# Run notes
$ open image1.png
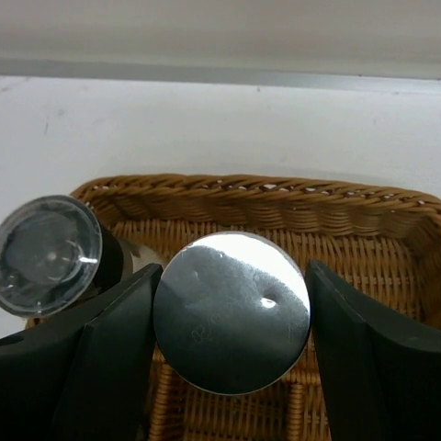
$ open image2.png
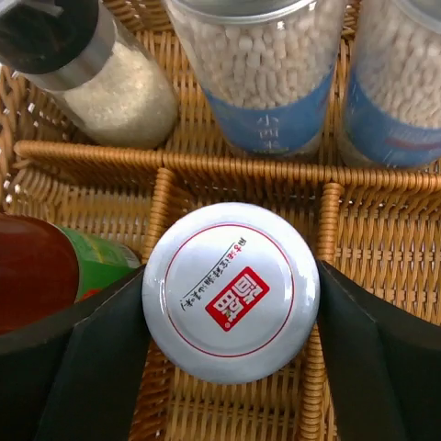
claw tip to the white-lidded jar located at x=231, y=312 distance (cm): 3.7
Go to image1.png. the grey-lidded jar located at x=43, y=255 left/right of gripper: left
